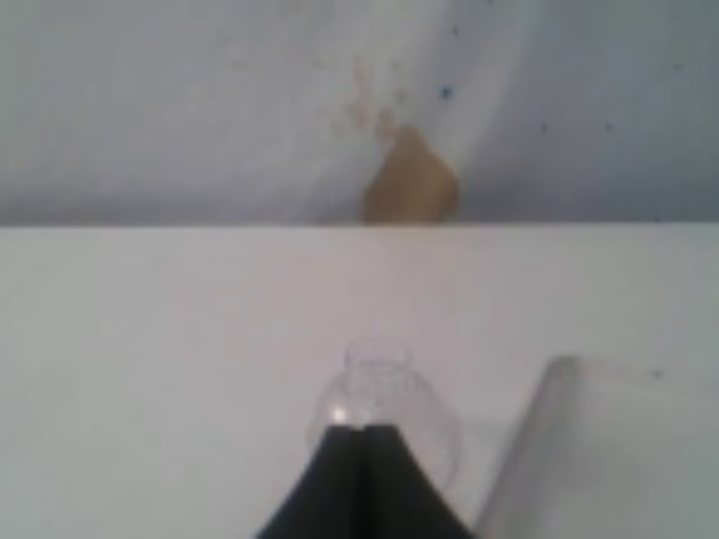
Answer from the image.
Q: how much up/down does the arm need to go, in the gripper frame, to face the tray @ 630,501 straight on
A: Down 6.6 in.
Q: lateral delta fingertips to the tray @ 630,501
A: Right 6.1 in.
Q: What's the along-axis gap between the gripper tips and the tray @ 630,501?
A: About 7.8 in.
